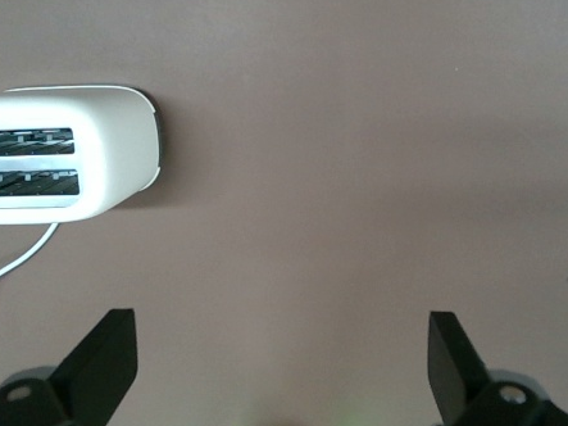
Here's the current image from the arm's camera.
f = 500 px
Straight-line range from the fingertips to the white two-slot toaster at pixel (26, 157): 44.9 cm.
